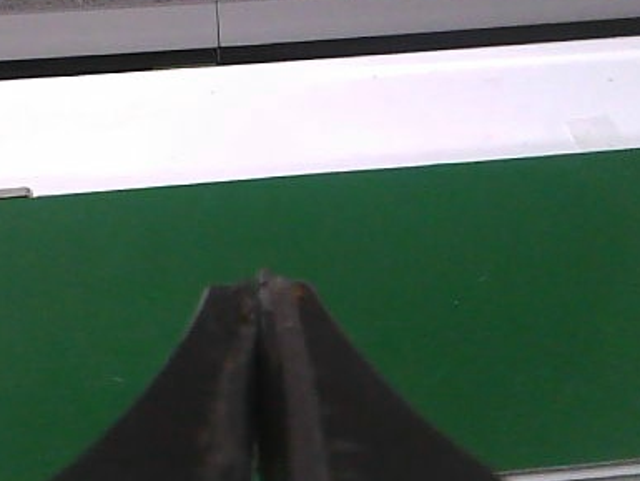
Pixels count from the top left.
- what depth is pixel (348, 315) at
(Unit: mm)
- About 347 mm
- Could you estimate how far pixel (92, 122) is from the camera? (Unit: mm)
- About 501 mm
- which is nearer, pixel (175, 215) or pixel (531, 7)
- Pixel (175, 215)
